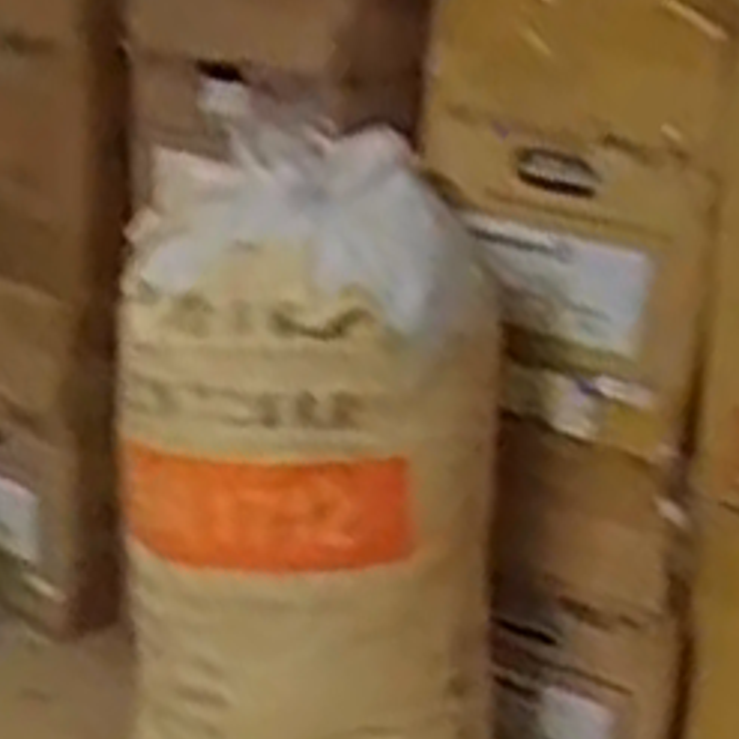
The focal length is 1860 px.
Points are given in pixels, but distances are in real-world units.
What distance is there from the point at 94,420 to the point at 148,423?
2.531ft

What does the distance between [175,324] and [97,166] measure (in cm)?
72.1

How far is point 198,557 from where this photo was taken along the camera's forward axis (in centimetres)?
181.3

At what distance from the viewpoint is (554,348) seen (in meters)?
1.99

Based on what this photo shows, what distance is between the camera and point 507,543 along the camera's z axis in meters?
2.09

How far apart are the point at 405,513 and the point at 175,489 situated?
0.23m

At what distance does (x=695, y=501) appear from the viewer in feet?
6.22

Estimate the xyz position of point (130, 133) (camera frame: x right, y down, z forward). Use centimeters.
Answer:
(-30.5, -30.0, 239.2)

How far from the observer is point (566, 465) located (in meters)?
2.02

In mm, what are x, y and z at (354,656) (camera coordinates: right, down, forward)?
(-14, 274, 1763)

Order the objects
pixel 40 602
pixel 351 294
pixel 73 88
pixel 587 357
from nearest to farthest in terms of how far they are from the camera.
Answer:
1. pixel 351 294
2. pixel 587 357
3. pixel 73 88
4. pixel 40 602

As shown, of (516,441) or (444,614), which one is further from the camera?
(516,441)

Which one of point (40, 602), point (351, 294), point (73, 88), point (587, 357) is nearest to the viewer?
point (351, 294)

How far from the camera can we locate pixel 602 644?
2040 millimetres

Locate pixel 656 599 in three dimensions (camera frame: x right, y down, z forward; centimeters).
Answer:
(30.6, 24.6, 197.9)

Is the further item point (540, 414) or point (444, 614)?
point (540, 414)

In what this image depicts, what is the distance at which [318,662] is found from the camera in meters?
1.76

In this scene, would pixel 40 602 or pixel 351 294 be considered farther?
pixel 40 602

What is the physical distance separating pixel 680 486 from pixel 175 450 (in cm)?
52.6

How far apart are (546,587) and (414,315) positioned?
470 mm

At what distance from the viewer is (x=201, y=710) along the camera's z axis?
5.832ft

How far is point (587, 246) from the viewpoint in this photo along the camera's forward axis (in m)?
1.91

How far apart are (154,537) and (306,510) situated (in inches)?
7.72
